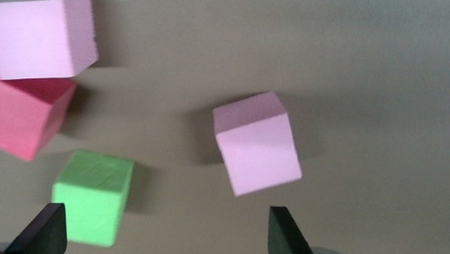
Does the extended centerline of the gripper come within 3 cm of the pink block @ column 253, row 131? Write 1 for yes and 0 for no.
0

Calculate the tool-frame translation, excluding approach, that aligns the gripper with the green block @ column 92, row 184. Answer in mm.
77 mm left and 33 mm down.

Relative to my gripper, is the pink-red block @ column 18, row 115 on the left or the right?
Left.

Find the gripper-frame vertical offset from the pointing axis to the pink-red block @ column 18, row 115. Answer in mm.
33 mm up.

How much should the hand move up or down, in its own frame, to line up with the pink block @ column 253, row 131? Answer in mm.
21 mm up.

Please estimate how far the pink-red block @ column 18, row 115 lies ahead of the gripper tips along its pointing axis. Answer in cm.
~12 cm.

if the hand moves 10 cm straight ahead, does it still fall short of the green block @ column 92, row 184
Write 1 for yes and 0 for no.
1

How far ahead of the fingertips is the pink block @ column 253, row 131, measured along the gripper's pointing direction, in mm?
~115 mm.

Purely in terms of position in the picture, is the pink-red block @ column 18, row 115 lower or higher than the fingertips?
Higher.

